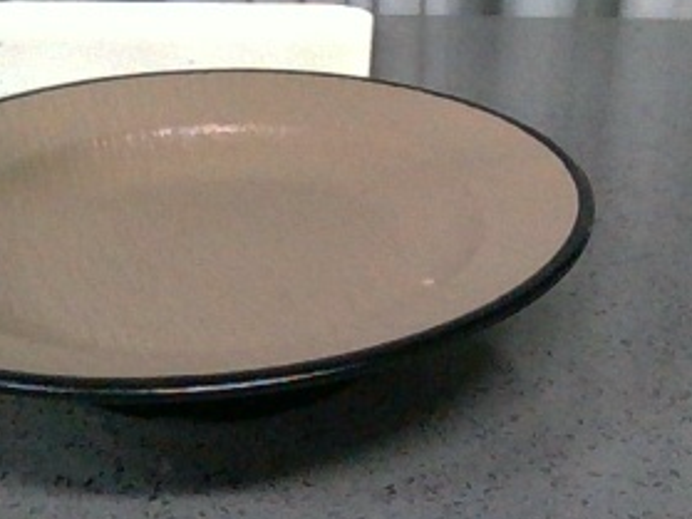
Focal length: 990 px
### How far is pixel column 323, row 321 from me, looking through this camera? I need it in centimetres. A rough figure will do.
28

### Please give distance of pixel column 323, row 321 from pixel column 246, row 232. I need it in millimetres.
66

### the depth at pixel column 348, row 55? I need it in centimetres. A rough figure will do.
60

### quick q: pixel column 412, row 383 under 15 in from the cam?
yes

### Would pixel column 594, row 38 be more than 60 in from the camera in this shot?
no

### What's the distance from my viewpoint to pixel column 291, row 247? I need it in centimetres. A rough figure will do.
33

